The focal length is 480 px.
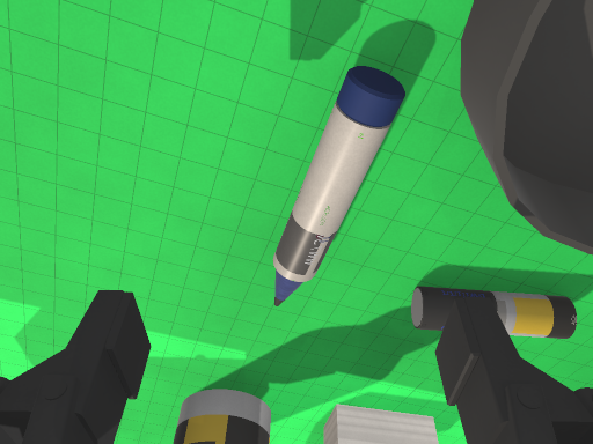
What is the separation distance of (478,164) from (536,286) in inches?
2.96

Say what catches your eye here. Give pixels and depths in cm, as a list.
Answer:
- block [378, 427]: 27.4 cm
- battery [509, 305]: 19.8 cm
- marker [335, 174]: 14.9 cm

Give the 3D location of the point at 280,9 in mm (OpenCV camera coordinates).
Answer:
(-4, -60, 134)

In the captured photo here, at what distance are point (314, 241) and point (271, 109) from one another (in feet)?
0.156

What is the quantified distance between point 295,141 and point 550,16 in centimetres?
8.2

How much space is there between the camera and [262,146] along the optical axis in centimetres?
16.4

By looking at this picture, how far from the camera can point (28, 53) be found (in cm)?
14.4

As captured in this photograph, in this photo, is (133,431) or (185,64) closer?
(185,64)

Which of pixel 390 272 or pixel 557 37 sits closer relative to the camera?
pixel 557 37

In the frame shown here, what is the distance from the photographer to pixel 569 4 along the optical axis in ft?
0.420

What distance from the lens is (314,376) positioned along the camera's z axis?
0.853 feet

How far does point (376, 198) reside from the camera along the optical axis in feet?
0.582

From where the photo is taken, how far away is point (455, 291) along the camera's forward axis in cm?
20.1

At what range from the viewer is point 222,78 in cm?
14.8

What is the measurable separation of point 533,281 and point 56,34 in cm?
20.2

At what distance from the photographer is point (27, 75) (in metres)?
0.149

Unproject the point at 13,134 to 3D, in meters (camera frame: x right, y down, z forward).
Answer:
(-0.097, -0.030, 0.163)
